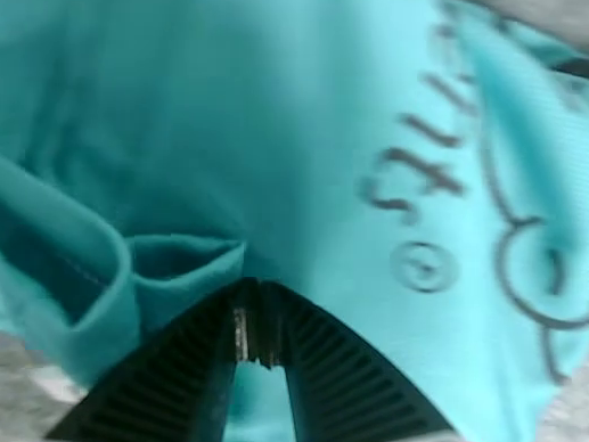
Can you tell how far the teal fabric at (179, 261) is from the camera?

14.2 centimetres.

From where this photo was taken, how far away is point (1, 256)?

13.1 centimetres.

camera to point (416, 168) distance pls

13.7 centimetres.

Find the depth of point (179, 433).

8.6 centimetres.

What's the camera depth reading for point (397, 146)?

13.6 centimetres.

